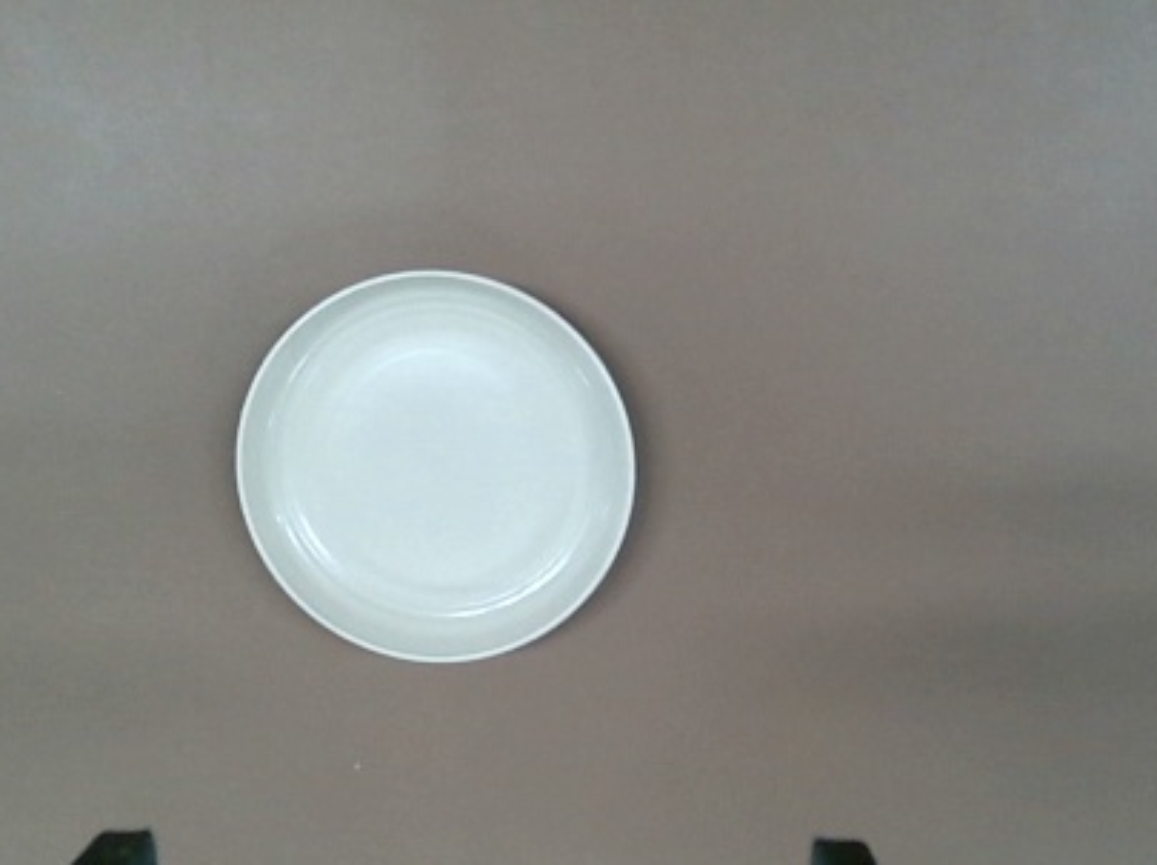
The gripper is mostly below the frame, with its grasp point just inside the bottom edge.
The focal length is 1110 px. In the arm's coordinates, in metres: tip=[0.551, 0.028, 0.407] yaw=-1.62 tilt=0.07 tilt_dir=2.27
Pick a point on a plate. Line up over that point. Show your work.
Plate: pixel (435, 455)
Where the gripper would land: (578, 451)
Gap right in the image ≈ -0.073 m
Gap up in the image ≈ -0.003 m
Image right, in the arm's axes = (cos(yaw), sin(yaw)) = (cos(-1.62), sin(-1.62)) = (-0.049, -0.999)
Image up, in the arm's axes = (-sin(yaw), cos(yaw)) = (0.999, -0.049)
Move = gap right × image right + gap up × image up = -0.073 × (-0.049, -0.999) + (-0.003) × (0.999, -0.049) = (0.001, 0.073) m
Target = tip + move = (0.551, 0.028) + (0.001, 0.073) = (0.552, 0.101) m
Distance to move = √(0.001² + 0.073²) = 0.073 m
Lined up to begin with (within 0.02 m)? 0.073 ≥ 0.02, so no
